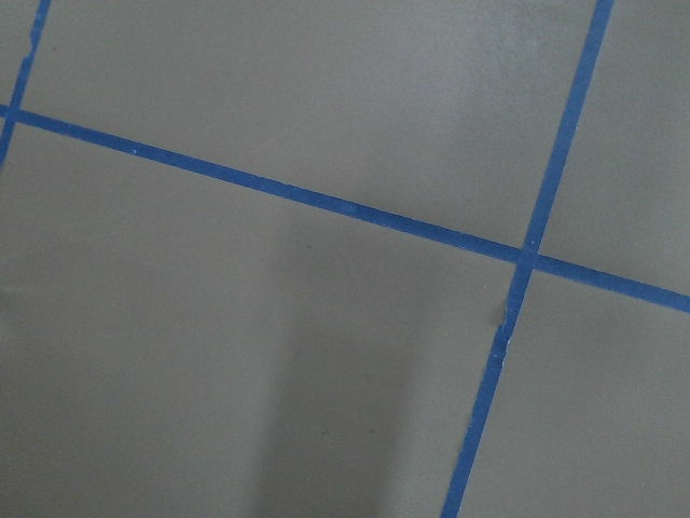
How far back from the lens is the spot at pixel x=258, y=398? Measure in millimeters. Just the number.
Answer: 347
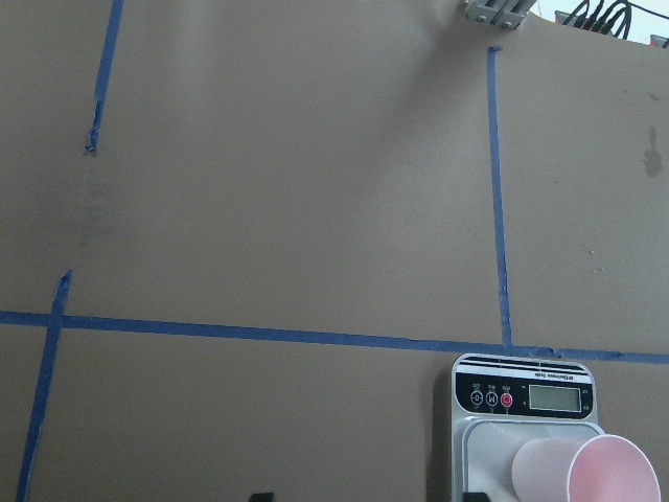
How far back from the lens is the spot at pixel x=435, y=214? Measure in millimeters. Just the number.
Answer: 491
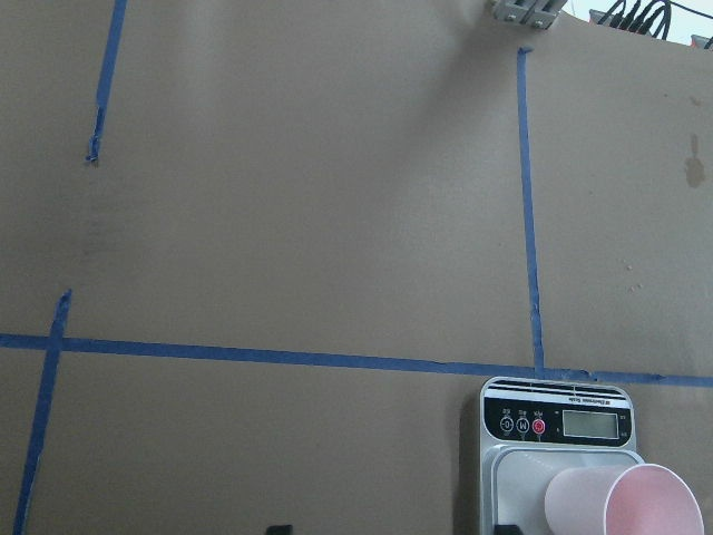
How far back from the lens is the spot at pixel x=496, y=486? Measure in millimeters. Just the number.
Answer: 405
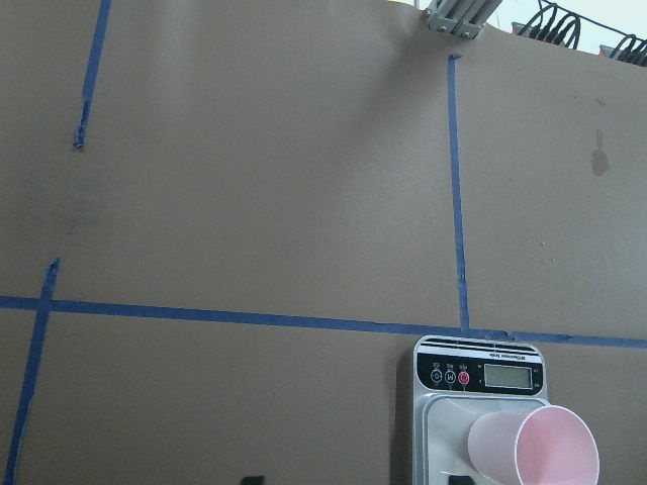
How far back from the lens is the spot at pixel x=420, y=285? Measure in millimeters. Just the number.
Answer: 497
